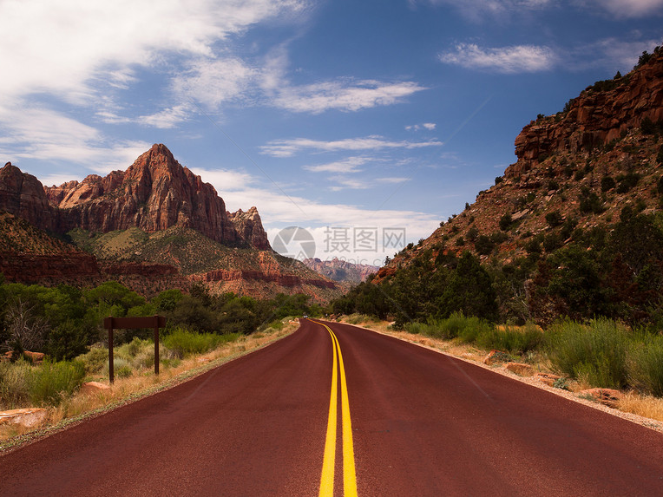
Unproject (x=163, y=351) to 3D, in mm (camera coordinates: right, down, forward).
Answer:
(-8702, 5371, 19615)

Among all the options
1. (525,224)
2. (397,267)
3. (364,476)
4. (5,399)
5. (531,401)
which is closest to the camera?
(364,476)

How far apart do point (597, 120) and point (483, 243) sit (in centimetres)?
3167

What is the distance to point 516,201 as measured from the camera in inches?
2431

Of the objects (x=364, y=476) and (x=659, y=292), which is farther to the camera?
(x=659, y=292)

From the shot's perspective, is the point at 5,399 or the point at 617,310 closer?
the point at 5,399

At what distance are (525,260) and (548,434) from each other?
3917 cm

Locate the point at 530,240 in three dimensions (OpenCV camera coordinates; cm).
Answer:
(2454, -95, 4548)

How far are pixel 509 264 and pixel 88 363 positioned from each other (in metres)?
41.6

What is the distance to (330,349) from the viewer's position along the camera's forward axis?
20.7m

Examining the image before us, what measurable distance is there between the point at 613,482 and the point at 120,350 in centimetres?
2652

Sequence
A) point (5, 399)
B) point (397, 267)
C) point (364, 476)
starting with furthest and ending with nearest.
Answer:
point (397, 267), point (5, 399), point (364, 476)

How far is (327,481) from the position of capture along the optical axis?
12.8 ft

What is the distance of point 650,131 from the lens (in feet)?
166

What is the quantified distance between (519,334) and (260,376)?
1068 centimetres

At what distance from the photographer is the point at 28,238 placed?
242 feet

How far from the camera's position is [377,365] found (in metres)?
13.4

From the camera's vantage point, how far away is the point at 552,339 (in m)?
12.0

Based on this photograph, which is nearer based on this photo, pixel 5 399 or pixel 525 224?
pixel 5 399

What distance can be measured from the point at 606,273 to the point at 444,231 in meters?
53.4

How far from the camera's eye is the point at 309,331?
4053 centimetres

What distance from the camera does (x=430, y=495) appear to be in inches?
139

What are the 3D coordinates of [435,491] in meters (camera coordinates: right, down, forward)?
(1.01, 2.36, 3.61)
